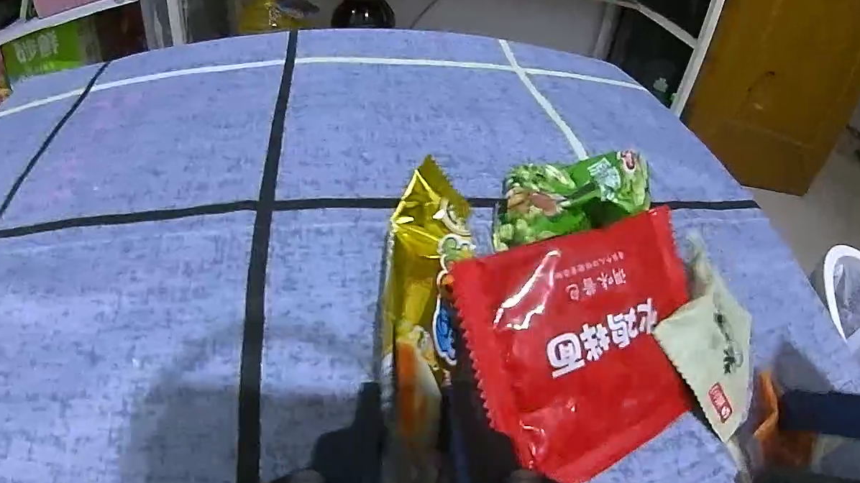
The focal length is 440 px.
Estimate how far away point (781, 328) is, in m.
0.164
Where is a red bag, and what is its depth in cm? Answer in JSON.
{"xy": [560, 317], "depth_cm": 12.3}
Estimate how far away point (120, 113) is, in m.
0.221
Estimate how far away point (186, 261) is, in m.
0.154
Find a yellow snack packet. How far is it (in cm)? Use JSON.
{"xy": [428, 236], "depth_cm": 15.4}
